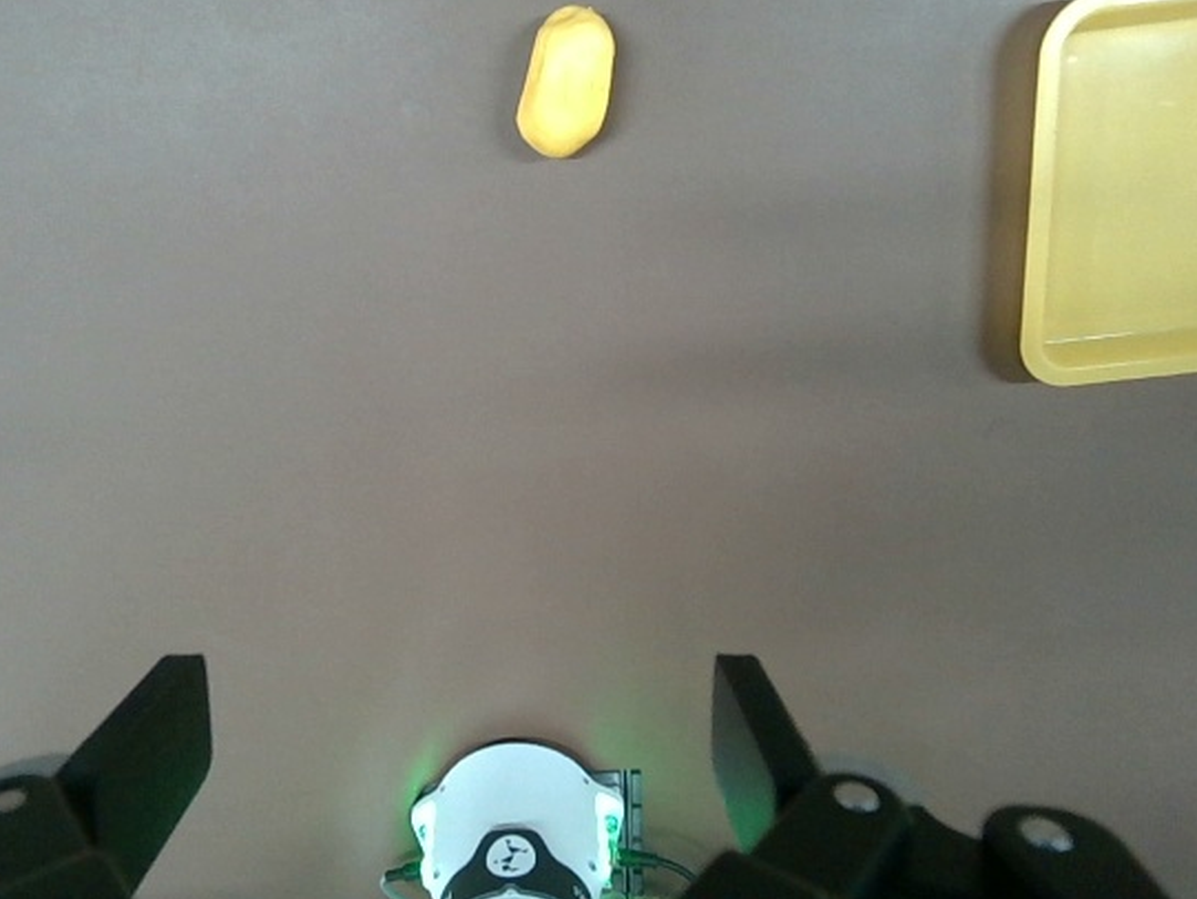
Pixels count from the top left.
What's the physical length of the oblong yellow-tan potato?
9.1 cm
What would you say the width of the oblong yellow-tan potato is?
5.2 cm
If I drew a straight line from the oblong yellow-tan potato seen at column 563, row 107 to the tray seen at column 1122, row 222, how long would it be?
39.7 cm
